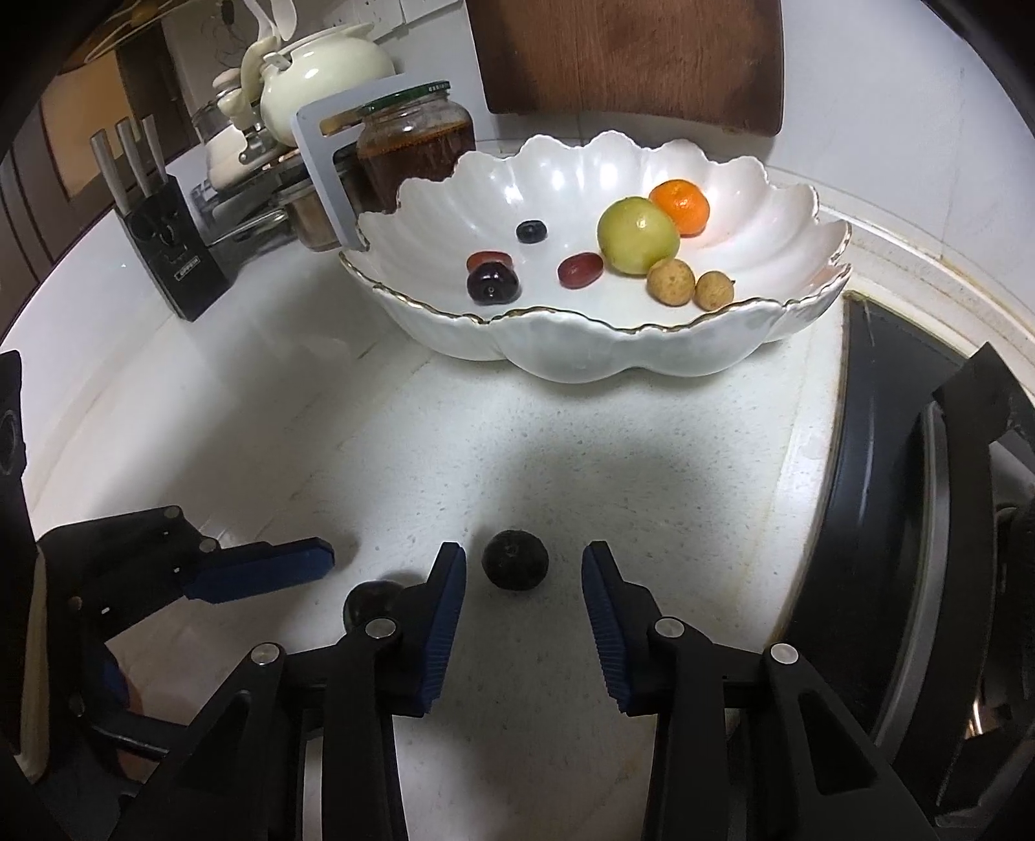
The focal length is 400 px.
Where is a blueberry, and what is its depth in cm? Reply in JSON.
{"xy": [515, 559], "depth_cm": 12.9}
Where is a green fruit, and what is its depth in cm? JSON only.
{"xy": [638, 235], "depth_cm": 18.8}
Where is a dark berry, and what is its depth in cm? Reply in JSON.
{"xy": [368, 600], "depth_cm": 11.8}
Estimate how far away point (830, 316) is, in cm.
18.7
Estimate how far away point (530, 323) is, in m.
0.109
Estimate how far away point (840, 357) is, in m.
0.168
